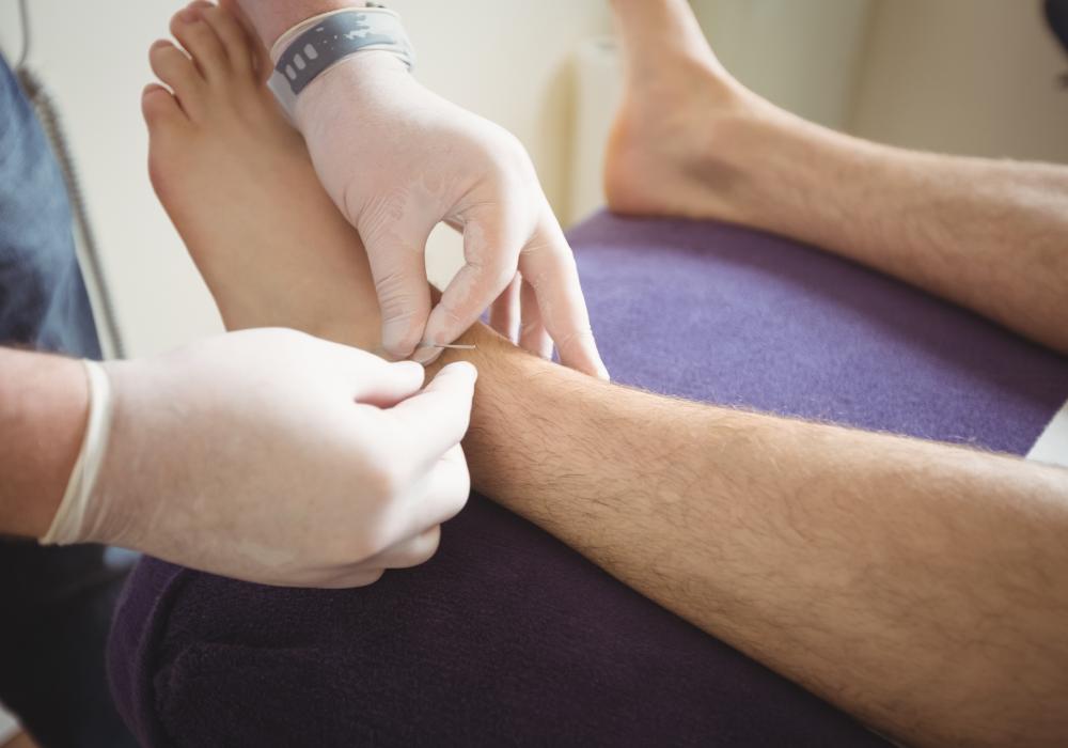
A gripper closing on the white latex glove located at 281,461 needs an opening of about 3.6 inches.
